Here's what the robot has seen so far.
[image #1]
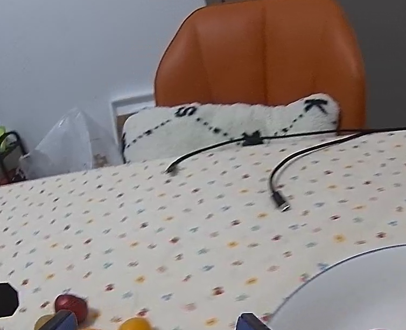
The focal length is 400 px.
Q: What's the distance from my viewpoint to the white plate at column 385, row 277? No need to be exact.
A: 9 inches
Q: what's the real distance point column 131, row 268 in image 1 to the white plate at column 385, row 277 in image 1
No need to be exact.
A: 8 inches
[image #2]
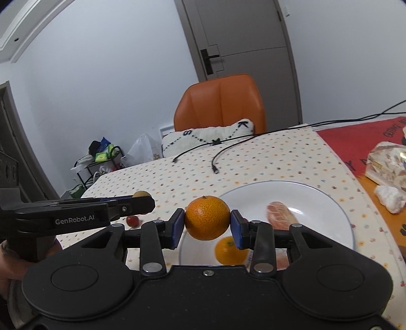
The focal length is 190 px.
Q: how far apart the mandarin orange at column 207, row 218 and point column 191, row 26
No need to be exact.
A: 67 inches
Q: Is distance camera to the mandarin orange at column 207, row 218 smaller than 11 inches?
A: yes
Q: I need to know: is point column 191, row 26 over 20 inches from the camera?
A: yes
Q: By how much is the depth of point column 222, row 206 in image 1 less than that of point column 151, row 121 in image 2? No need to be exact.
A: 54 inches
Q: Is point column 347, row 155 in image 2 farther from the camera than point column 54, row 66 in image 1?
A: no
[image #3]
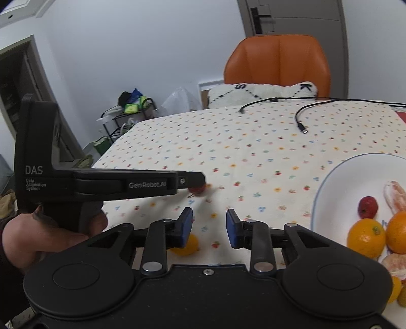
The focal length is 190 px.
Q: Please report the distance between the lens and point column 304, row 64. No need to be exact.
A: 24 inches
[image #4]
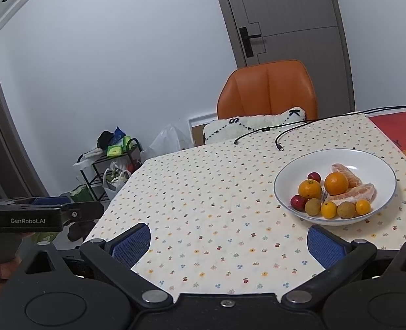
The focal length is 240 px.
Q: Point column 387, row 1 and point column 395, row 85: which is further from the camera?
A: point column 395, row 85
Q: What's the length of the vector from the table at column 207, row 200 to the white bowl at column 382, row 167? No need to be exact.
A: 13 inches
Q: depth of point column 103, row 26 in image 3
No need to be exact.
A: 51 inches
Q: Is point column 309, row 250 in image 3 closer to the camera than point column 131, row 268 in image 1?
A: yes
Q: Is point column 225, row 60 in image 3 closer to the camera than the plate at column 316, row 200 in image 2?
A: no
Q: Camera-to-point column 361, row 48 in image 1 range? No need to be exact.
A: 62 inches
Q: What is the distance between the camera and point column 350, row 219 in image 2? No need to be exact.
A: 8 inches
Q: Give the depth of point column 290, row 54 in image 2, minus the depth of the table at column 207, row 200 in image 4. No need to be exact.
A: 34 inches
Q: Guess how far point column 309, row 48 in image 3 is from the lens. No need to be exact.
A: 22 inches
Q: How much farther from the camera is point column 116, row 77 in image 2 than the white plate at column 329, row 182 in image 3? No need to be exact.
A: 54 inches
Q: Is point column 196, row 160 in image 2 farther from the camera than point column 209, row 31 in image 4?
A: no
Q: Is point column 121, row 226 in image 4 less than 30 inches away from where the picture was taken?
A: yes
